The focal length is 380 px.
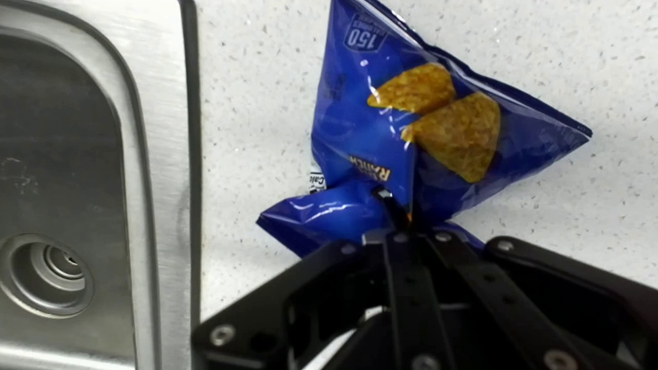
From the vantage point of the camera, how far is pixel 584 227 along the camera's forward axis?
230mm

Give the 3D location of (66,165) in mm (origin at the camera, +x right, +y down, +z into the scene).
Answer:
(-265, -15, 373)

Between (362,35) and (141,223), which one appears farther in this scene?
(141,223)

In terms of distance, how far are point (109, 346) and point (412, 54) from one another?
508 mm

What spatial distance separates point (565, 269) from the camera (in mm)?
107

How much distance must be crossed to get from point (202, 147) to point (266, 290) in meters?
0.144

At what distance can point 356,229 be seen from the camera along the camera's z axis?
0.154 meters

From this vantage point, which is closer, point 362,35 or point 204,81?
point 362,35

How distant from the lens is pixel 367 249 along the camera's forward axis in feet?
0.409

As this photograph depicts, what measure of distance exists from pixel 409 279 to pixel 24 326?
0.555 m

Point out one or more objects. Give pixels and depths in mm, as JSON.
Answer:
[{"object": "bag", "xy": [354, 118], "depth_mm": 149}]

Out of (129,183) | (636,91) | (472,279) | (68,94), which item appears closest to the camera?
(472,279)

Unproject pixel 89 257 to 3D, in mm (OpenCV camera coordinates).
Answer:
(-271, 86, 419)

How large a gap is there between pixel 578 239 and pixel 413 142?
16.8 cm

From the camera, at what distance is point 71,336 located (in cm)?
45.9

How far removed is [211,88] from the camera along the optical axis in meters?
0.209

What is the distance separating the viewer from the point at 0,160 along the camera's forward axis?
14.72 inches

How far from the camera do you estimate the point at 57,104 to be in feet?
1.140
